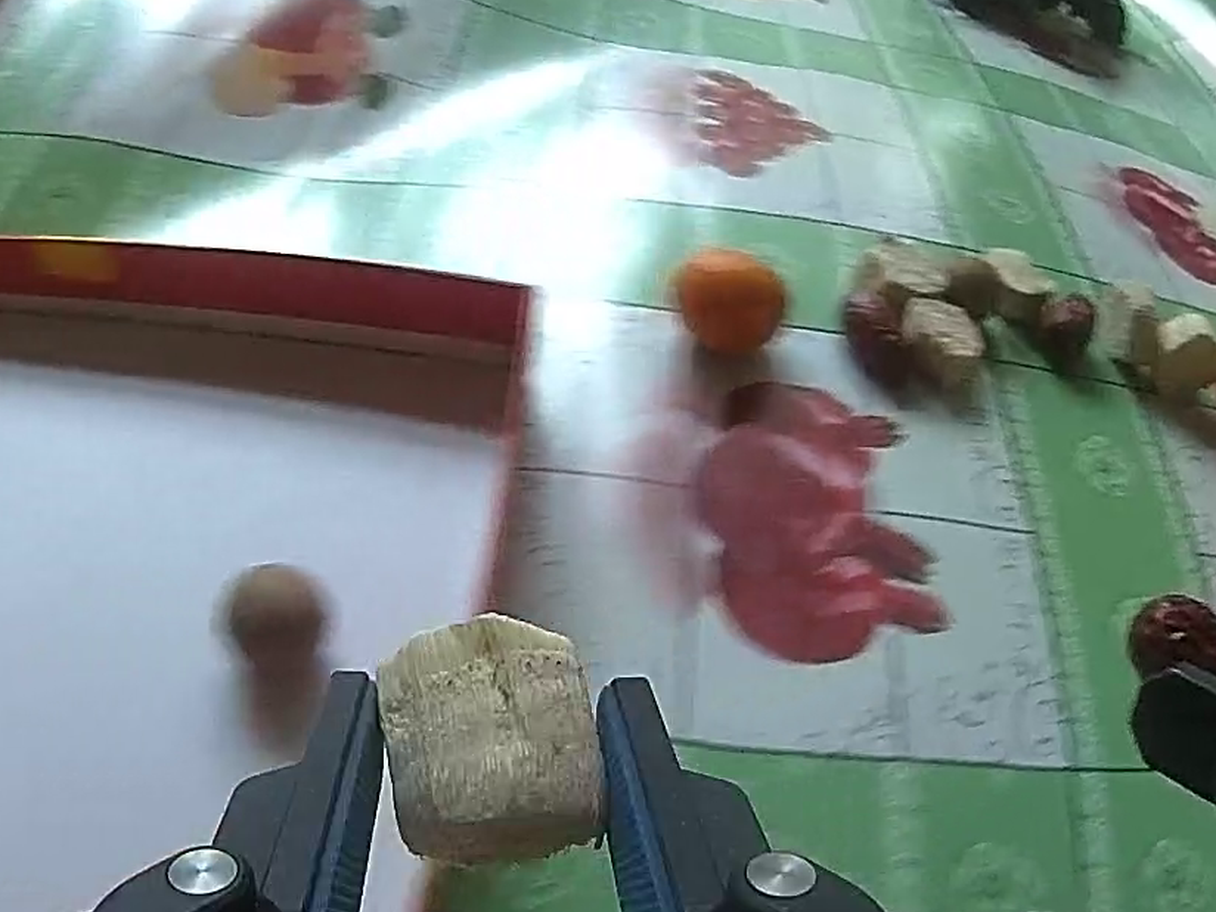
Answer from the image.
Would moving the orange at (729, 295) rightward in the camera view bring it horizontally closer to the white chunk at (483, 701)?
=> No
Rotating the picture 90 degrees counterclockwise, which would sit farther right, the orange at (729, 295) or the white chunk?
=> The white chunk
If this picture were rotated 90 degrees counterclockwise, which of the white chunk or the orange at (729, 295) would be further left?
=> The orange
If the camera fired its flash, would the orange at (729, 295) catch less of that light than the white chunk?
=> Yes
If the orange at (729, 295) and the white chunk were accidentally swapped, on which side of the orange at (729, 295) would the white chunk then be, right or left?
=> Right
